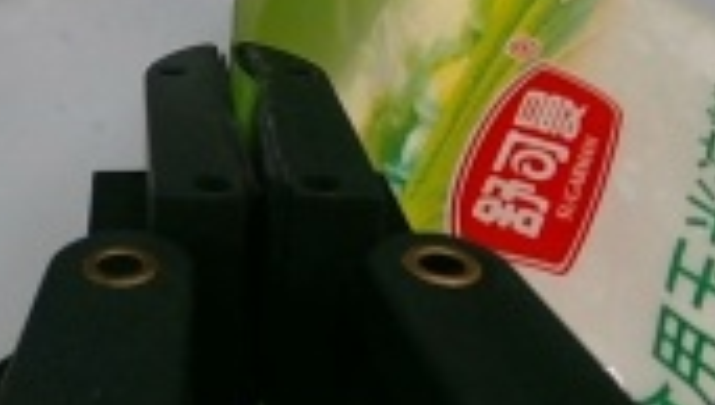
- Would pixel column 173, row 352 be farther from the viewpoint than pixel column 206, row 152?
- no
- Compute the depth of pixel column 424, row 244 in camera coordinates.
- I'd say 79 millimetres.
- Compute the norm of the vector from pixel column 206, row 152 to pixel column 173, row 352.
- About 29 millimetres apart.
